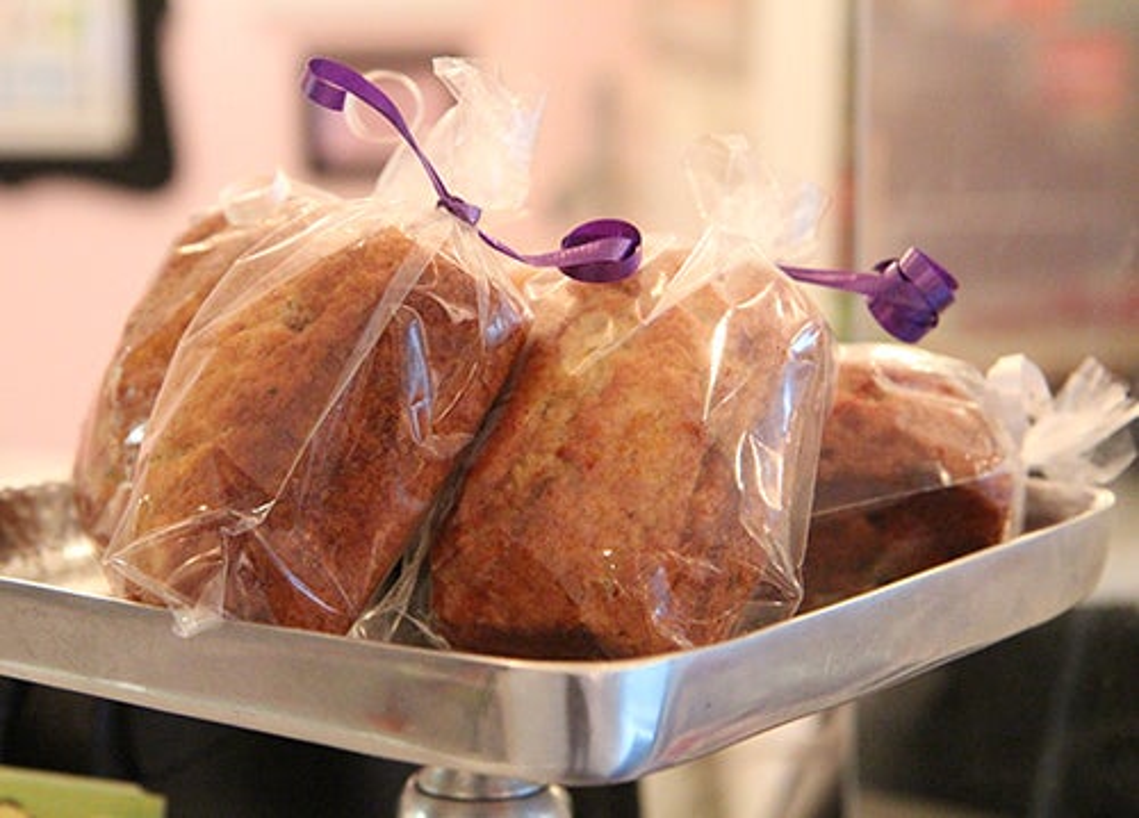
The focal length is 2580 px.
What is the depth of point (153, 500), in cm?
82.7
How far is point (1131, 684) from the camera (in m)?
1.184
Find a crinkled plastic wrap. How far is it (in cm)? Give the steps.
Location: (320, 411)
Edge pixels: (178, 625), (506, 92)
Span in the image = sqrt((506 - 178)^2 + (625 - 92)^2) = 626 px
Actual span ≈ 20.0 cm
Distance = focal length * actual span / span in the image = 2580 * 20.0 / 626 = 82.4 cm
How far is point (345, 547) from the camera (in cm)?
81.6
